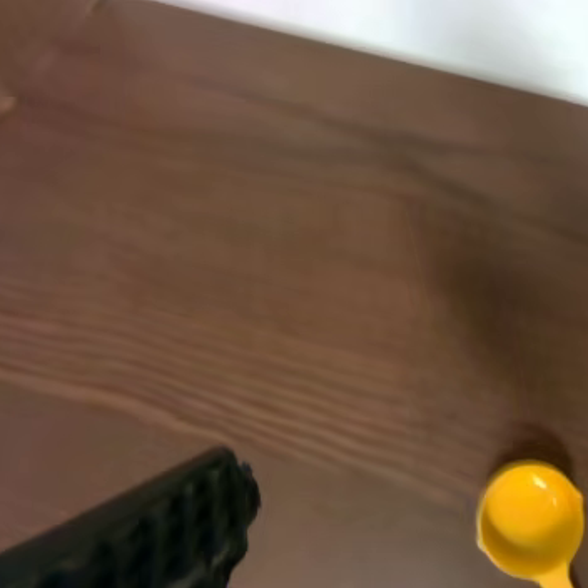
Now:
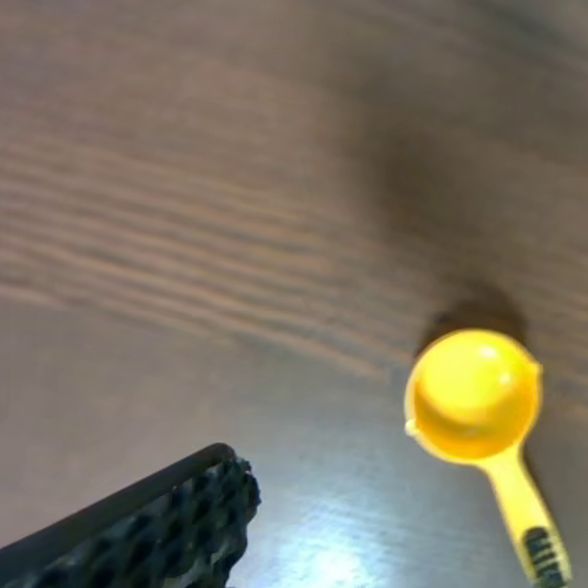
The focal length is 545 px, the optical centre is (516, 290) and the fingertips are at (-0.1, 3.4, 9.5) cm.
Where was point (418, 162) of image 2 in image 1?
[487, 335]
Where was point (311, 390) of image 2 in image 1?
[401, 512]
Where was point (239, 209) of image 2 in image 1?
[358, 372]
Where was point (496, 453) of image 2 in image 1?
[549, 571]
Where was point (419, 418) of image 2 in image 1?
[486, 537]
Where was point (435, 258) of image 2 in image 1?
[500, 407]
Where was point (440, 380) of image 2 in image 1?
[501, 504]
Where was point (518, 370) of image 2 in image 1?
[565, 497]
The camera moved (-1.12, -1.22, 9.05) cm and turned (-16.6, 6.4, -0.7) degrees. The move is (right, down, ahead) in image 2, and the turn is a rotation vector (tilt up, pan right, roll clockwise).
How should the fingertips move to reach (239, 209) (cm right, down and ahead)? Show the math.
Same point in image 1: (358, 372)
Lens distortion: small
Without the rotation = (358, 372) rotated by (16.6, -6.4, 0.7) degrees = (289, 211)
Shift in x = 289 - 239 = 50 px
Pixels from centre = 289 - 516 = -227 px
Depth = (focal length * move right - pixels from centre * move ahead) / shift = (545 * (-1.12) - (-227) * 9.05) / 50 = (-610.4 - (-2054.35)) / 50 = 1443.95 / 50 = 28.9 cm
Right of the camera ~ -14.9 cm
Down from the camera ~ -4.3 cm
From the fingertips = (right, down, depth) - fingertips = (-14.9, -4.3, 28.9) - (-0.1, 3.4, 9.5) = (-14.8, -7.7, 19.4) cm
If I closed now, would that point be between the fingertips? no
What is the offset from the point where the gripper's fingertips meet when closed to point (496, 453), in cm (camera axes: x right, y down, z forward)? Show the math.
Same point in image 1: (549, 571)
Lens distortion: small
Without the rotation = (549, 571) rotated by (16.6, -6.4, 0.7) degrees = (485, 393)
Shift in y = 393 - 453 = -60 px
Pixels from centre = 393 - 290 = 103 px
Depth = (focal length * move down - pixels from centre * move ahead) / shift = (545 * (-1.22) - 103 * 9.05) / (-60) = (-664.9 - 932.15) / (-60) = -1597.05 / (-60) = 26.6 cm
Right of the camera = (x - centre x) * depth / focal length = (496 - 516) * 26.6 / 545 = -1.0 cm
Down from the camera = (y - centre y) * depth / focal length = (453 - 290) * 26.6 / 545 = 8.0 cm
From the fingertips = (right, down, depth) - fingertips = (-1.0, 8.0, 26.6) - (-0.1, 3.4, 9.5) = (-0.9, 4.6, 17.1) cm
If I closed now, would that point be between the fingertips? no
